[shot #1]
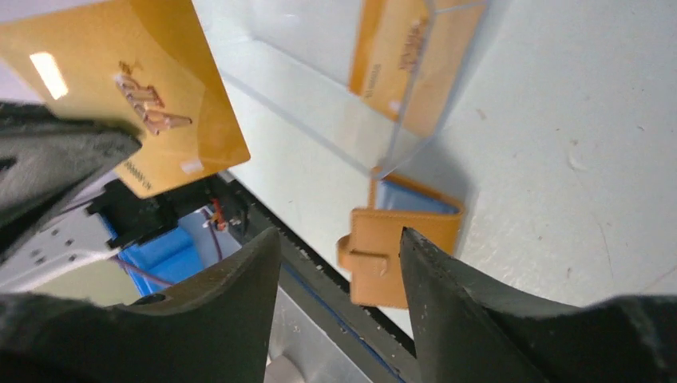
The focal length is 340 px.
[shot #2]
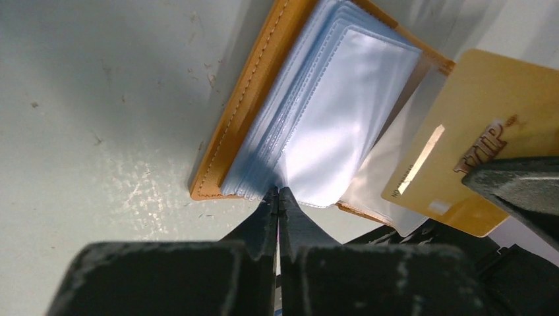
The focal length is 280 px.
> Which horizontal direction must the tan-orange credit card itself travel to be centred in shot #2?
left
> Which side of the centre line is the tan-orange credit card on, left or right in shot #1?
left
